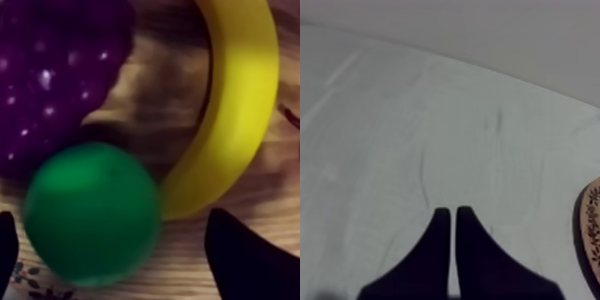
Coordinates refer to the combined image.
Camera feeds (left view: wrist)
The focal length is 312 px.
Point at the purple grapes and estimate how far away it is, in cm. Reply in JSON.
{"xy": [46, 75], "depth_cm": 11.4}
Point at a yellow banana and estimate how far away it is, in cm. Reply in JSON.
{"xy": [238, 104], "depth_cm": 12.3}
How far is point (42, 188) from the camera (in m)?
0.120
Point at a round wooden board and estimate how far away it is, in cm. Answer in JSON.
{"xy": [262, 195], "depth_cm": 16.7}
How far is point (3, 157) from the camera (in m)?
0.137
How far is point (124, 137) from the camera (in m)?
0.163
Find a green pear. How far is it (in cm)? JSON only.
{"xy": [90, 212], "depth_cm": 11.2}
